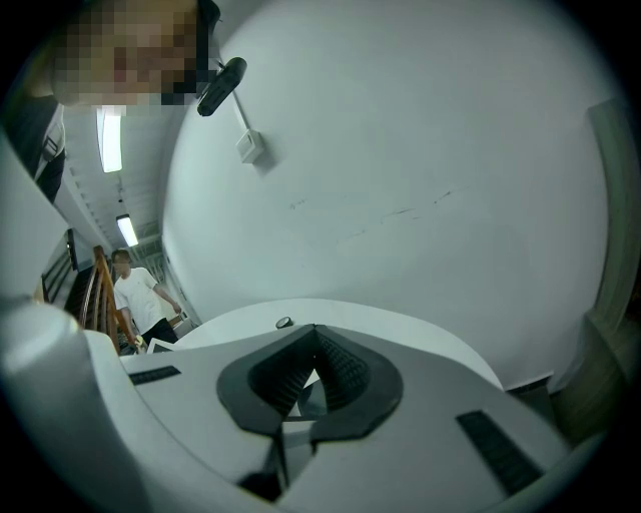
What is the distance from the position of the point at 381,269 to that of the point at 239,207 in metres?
0.59

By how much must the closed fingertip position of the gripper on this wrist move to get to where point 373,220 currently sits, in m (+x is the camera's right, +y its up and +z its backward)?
(0.137, 0.131, -0.250)

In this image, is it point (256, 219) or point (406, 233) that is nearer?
point (406, 233)

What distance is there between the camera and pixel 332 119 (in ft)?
1.02

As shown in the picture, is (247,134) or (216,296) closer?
(247,134)

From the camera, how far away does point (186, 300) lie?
8.546ft

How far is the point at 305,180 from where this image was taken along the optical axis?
0.41m

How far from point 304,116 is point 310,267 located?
17.96 inches

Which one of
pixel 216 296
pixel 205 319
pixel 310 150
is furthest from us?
pixel 205 319

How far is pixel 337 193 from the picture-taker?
1.240 feet

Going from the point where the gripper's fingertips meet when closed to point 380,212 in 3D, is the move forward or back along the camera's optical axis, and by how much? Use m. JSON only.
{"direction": "forward", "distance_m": 0.235}

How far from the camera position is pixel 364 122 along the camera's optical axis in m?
0.28

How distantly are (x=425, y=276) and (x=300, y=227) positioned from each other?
375mm

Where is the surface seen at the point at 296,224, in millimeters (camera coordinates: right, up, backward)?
(-73, 88, -472)

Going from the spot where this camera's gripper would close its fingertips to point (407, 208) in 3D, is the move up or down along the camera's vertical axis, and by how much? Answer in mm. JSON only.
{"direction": "up", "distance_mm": 152}

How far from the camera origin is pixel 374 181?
324 mm

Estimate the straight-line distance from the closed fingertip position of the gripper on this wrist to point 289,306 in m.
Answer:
0.48

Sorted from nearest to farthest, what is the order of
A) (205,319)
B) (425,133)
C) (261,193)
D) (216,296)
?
(425,133) < (261,193) < (216,296) < (205,319)

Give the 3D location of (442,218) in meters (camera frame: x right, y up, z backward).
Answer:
(0.268, 0.074, -0.276)

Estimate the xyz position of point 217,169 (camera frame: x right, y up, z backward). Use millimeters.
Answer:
(-492, 399, -597)

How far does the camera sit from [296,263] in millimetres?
525

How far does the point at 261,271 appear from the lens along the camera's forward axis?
64.9cm

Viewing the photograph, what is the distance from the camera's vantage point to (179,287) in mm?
2607

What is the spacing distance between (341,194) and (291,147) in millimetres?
211

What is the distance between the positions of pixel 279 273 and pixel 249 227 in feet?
0.75

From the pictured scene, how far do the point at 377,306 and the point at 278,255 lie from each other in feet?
1.25

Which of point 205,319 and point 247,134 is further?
point 205,319
